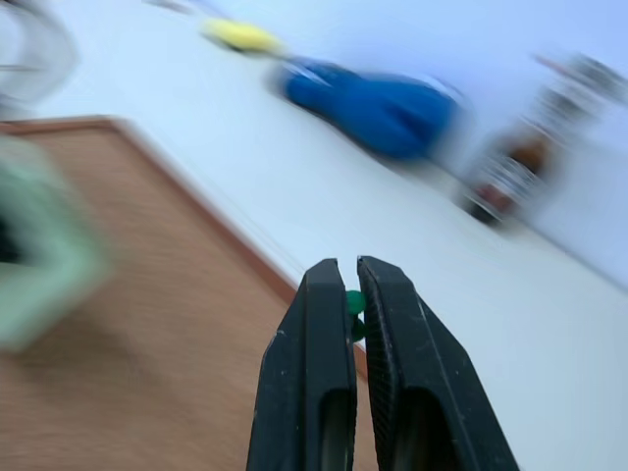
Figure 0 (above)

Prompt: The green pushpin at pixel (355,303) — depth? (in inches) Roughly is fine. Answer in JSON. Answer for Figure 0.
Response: {"estimate_in": 3}

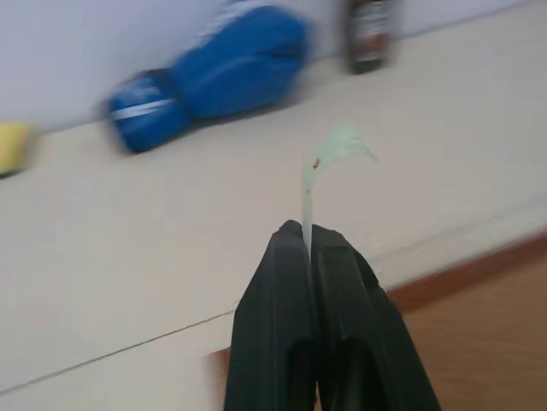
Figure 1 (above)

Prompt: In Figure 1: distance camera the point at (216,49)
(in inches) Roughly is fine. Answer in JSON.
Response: {"estimate_in": 16}

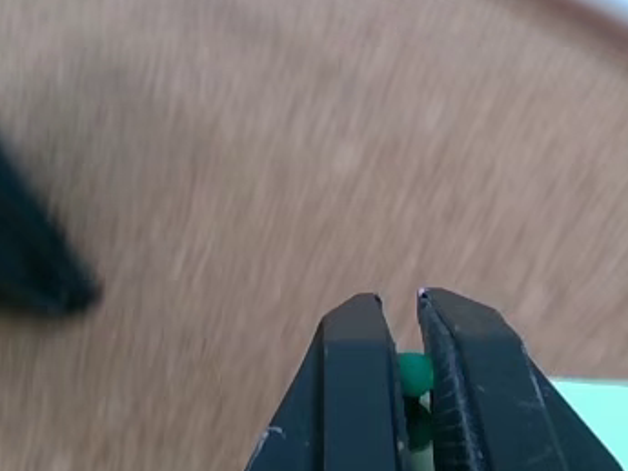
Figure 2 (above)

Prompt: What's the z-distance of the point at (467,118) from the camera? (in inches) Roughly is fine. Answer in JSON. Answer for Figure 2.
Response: {"estimate_in": 7}

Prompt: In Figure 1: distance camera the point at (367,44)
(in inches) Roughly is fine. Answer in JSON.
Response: {"estimate_in": 19}

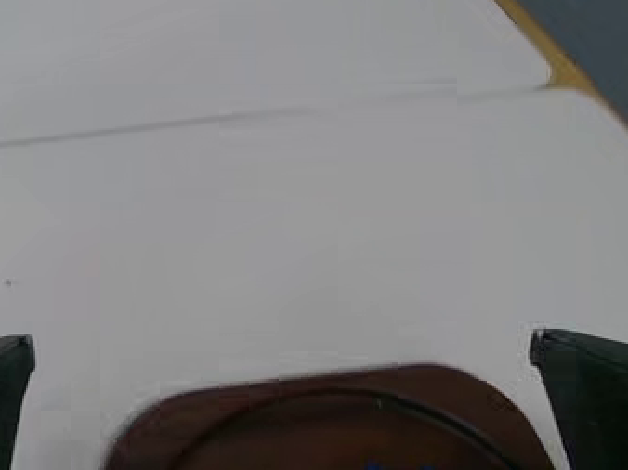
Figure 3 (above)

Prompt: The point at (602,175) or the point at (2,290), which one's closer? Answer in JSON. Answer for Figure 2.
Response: {"estimate": "point at (2,290)"}

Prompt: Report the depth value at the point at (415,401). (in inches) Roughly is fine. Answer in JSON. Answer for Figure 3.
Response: {"estimate_in": 7}

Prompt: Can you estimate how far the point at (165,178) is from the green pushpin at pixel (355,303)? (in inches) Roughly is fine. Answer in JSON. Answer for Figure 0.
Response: {"estimate_in": 11}

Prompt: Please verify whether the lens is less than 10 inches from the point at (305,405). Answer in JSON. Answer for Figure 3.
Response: {"estimate": true}

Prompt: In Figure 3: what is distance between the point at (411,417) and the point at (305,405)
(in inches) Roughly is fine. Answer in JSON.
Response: {"estimate_in": 1}

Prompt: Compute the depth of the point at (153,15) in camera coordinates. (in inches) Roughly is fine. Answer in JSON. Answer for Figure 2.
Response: {"estimate_in": 8}

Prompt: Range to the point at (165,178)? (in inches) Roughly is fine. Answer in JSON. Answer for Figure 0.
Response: {"estimate_in": 13}

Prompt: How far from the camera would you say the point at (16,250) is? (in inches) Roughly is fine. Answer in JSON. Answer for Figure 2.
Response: {"estimate_in": 5}

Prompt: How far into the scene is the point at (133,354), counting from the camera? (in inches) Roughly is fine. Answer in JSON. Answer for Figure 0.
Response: {"estimate_in": 8}

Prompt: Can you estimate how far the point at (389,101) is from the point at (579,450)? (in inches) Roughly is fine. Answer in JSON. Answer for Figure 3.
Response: {"estimate_in": 7}

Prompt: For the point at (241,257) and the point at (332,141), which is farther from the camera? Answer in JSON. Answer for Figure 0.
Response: {"estimate": "point at (332,141)"}

